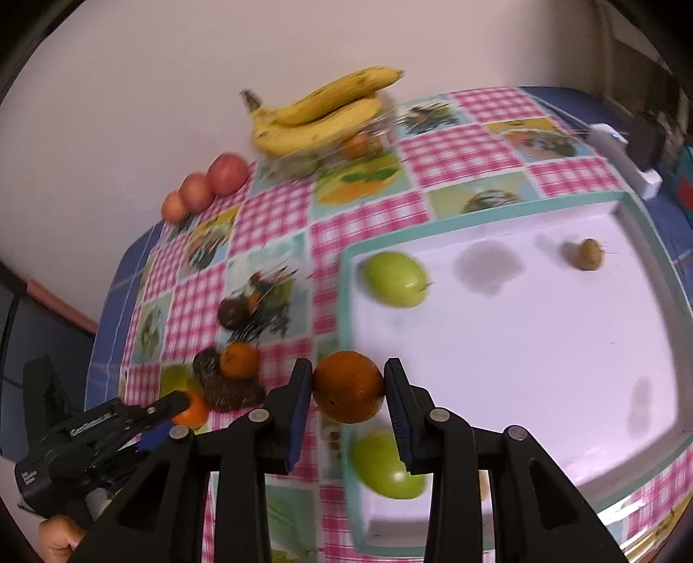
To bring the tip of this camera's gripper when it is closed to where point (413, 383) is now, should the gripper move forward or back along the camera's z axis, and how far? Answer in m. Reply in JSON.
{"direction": "forward", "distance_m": 0.045}

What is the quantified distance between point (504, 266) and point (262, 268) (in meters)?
0.241

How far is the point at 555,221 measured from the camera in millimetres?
173

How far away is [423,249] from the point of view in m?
0.213

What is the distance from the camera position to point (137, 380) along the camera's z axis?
0.308 m

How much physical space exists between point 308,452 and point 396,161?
310 mm

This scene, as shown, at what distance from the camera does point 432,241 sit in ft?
0.680

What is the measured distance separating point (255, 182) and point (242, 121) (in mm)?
129

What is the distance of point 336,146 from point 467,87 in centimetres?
27.9

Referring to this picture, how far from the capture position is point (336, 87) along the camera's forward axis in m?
0.257

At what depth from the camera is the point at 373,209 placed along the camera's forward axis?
25.3 cm

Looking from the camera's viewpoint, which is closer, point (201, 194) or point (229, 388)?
point (229, 388)

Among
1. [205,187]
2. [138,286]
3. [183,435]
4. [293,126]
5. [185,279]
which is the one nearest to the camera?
[183,435]

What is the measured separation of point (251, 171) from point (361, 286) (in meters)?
0.356

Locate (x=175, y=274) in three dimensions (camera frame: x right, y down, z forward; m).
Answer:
(-0.276, -0.038, 0.368)

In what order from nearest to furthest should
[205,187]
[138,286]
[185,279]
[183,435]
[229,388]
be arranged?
[183,435]
[229,388]
[185,279]
[205,187]
[138,286]

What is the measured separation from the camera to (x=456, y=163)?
0.787 feet

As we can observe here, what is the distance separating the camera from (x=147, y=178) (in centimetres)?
44.0

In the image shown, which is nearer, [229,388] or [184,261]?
[229,388]

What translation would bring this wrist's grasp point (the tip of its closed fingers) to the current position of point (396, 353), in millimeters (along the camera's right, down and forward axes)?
(36, 4, 59)

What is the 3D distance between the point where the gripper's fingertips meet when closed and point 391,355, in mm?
68

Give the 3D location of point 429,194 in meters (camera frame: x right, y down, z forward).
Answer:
(0.081, -0.099, 0.235)

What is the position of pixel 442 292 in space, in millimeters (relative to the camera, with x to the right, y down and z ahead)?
(74, -4, 194)

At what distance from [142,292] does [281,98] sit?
0.439 metres

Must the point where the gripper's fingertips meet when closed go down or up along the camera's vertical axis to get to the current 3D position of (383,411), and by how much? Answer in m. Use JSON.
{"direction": "down", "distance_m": 0.043}

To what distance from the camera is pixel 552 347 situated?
142 mm

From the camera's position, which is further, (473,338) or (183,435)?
(473,338)
